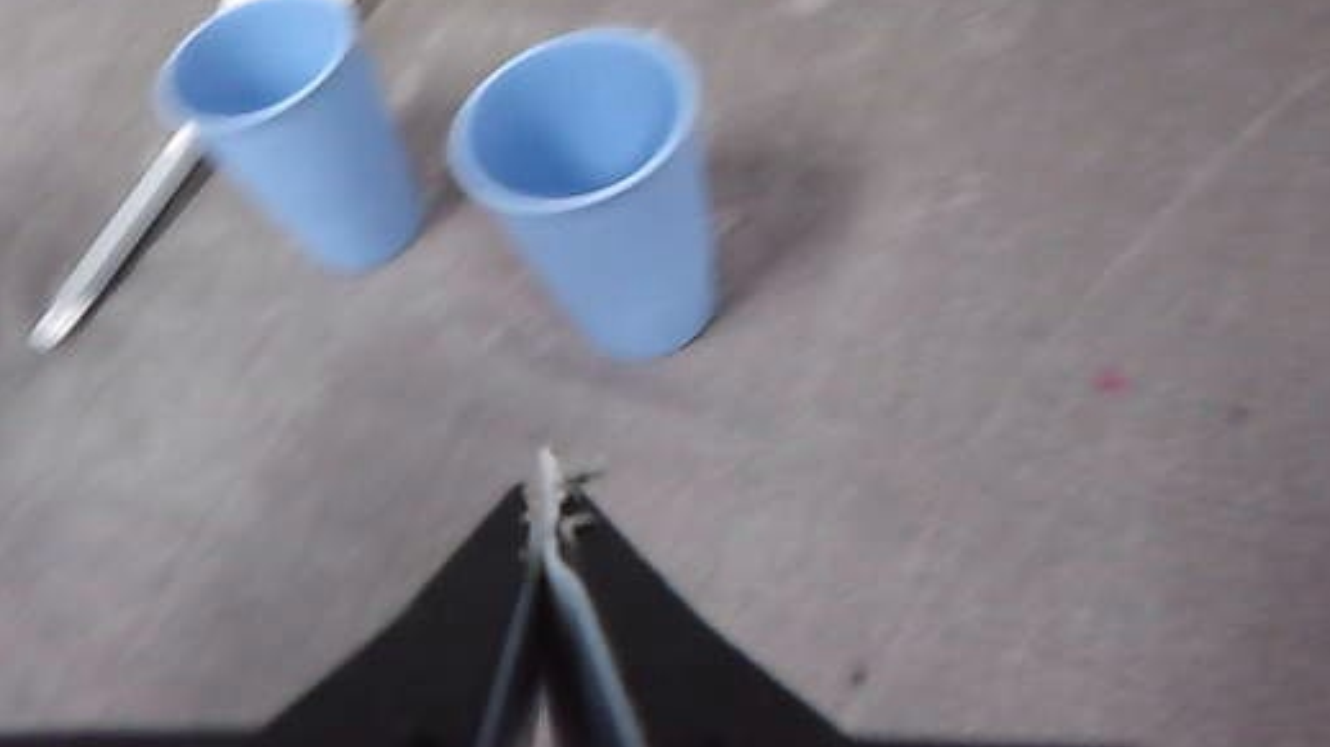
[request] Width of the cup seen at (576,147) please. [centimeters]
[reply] 7.5 cm.
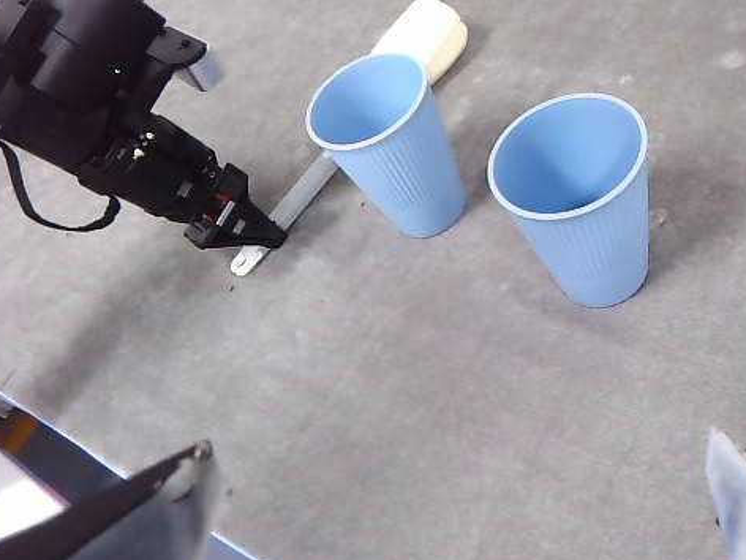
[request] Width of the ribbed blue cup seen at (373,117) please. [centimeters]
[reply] 7.1 cm.
